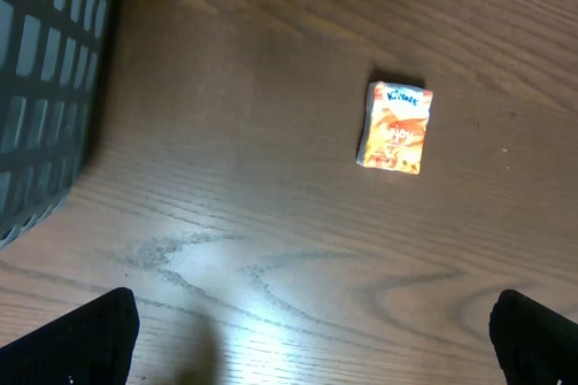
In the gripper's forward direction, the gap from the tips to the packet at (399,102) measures 23.5 cm.
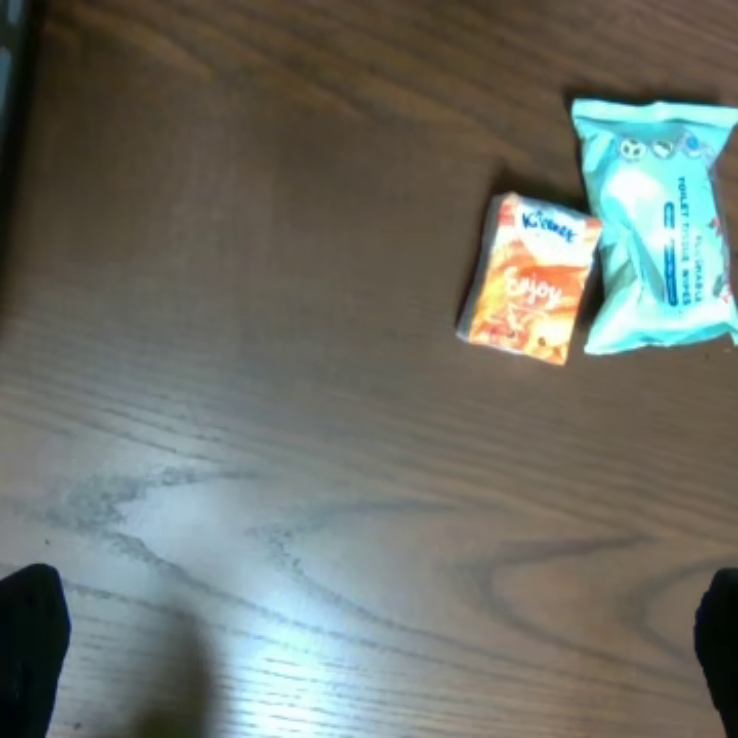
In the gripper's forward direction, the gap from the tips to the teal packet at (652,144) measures 25.5 cm.
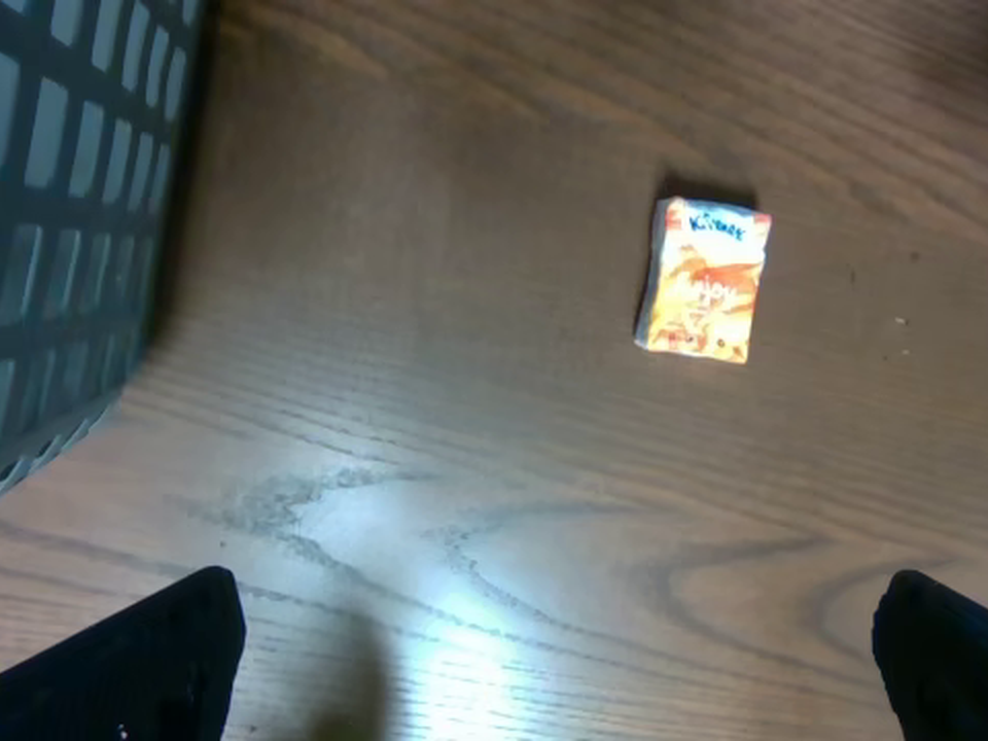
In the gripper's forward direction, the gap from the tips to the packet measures 23.5 cm.
